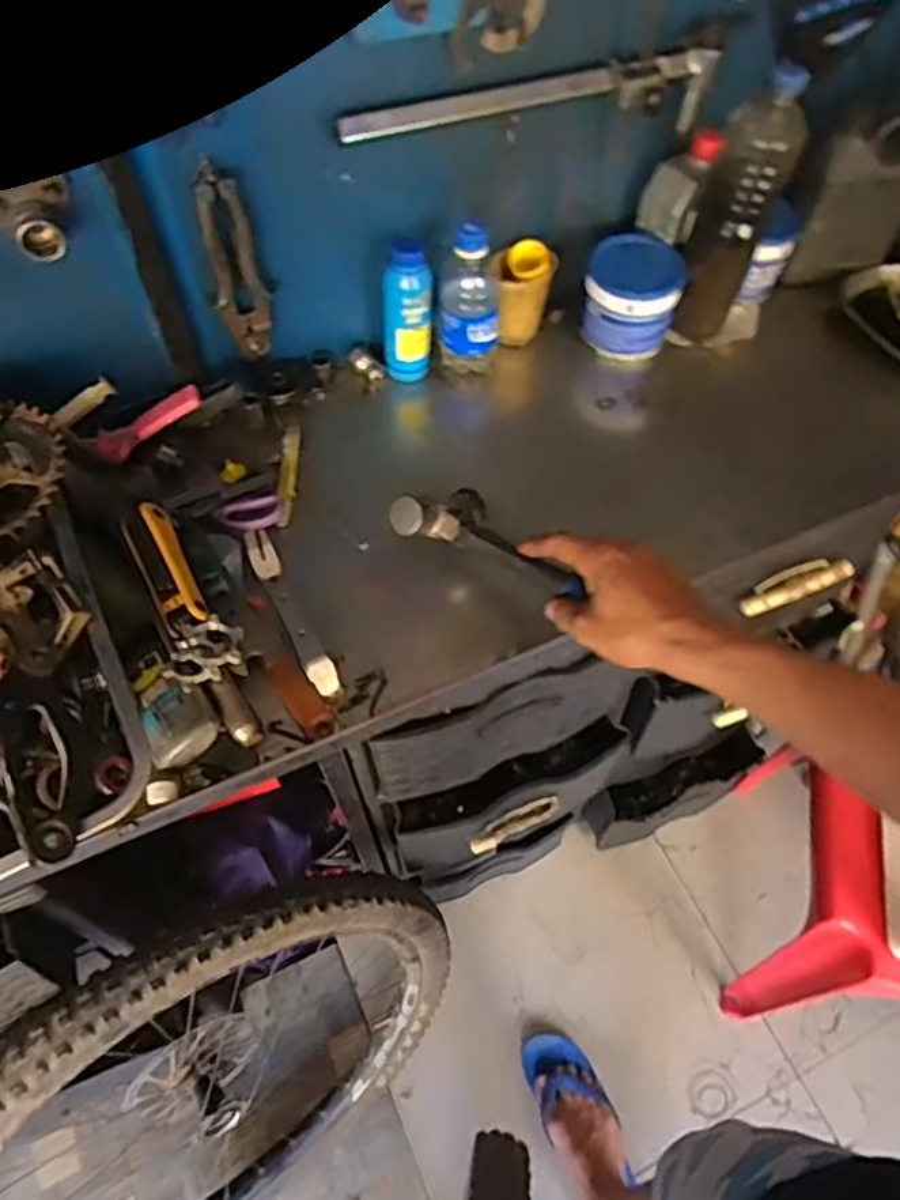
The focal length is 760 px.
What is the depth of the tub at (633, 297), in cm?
85.8
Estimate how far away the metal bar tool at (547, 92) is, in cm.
71.9
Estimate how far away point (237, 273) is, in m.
0.707
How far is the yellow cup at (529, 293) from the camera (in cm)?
85.2
